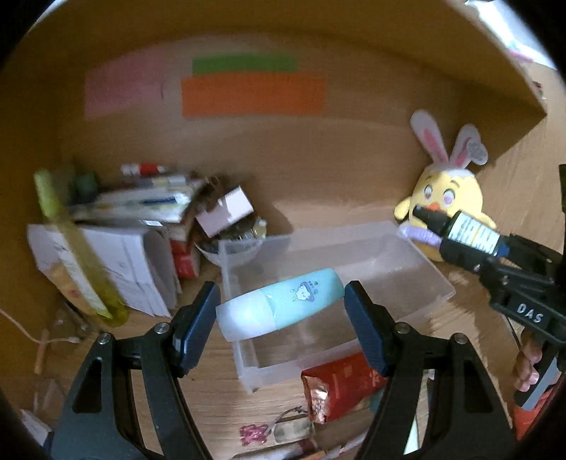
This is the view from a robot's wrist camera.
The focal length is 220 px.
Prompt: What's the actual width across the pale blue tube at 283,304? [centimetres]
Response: 2.3cm.

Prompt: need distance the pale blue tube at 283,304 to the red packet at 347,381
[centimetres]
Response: 12.8cm.

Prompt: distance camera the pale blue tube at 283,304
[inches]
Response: 4.1in.

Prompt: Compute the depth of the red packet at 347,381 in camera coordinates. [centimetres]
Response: 15.6cm.

